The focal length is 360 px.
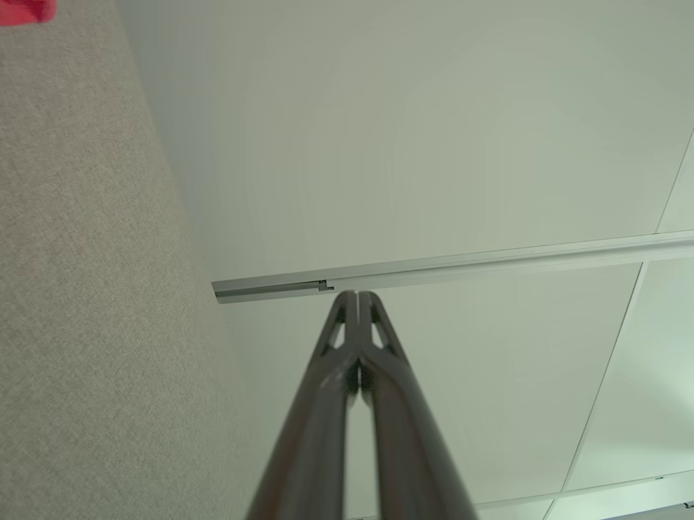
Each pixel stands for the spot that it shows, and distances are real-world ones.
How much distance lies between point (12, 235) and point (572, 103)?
63.0cm

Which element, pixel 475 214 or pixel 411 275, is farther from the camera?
pixel 411 275

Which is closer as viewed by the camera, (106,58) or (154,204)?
(106,58)

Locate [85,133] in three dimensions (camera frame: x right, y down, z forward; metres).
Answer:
(-0.170, -0.082, 0.233)

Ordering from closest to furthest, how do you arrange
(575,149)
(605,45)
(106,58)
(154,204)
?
(106,58), (154,204), (605,45), (575,149)

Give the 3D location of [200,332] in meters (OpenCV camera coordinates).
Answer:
(-0.153, 0.077, 0.383)

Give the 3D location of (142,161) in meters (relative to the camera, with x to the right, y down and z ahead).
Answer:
(-0.174, -0.084, 0.307)

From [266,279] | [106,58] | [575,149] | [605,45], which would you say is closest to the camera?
[106,58]

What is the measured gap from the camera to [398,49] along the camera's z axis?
45.7 centimetres

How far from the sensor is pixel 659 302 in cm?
70.7

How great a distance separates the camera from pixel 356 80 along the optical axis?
47.5 cm

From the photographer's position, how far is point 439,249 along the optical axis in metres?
0.625

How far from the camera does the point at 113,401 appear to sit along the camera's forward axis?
0.750ft

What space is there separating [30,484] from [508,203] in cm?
61.8

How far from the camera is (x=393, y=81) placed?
47.5 centimetres

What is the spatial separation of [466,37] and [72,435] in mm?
558

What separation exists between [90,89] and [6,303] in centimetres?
15.9

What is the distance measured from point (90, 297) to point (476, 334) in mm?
677

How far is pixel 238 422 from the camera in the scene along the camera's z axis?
47.0 cm

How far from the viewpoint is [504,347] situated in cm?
75.1

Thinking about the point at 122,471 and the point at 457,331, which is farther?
the point at 457,331

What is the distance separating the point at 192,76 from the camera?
0.488 meters

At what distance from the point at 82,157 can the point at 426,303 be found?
1.933 feet
